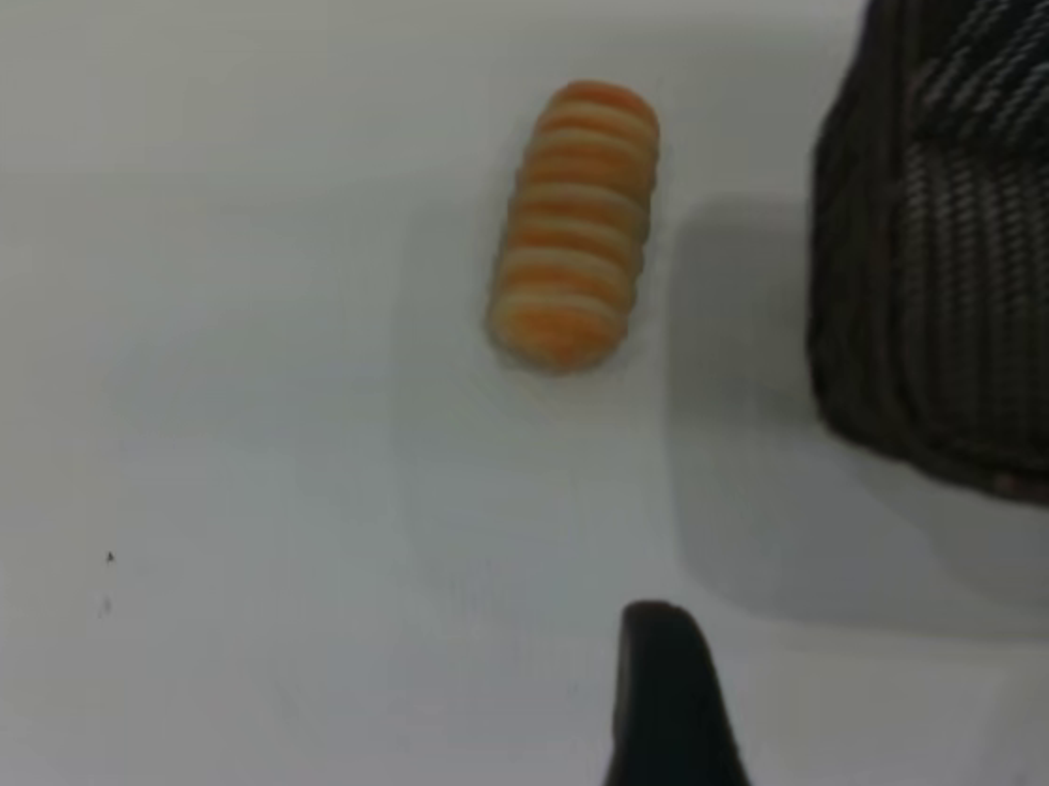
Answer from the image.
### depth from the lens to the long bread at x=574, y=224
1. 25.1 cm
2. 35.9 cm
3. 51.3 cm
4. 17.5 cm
3. 51.3 cm

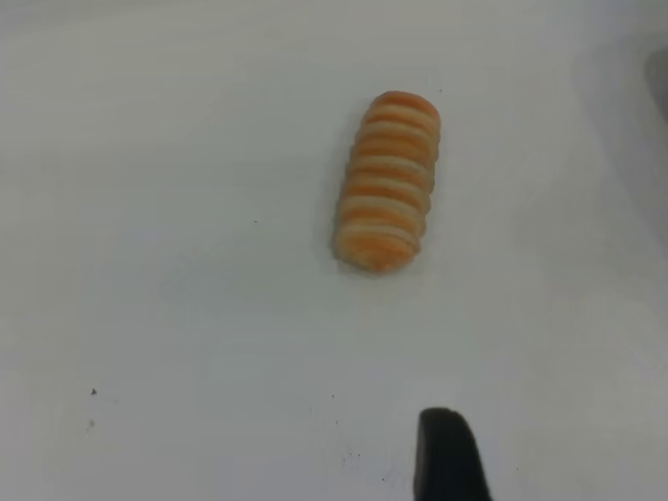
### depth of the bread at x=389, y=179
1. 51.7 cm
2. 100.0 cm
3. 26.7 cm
1. 51.7 cm

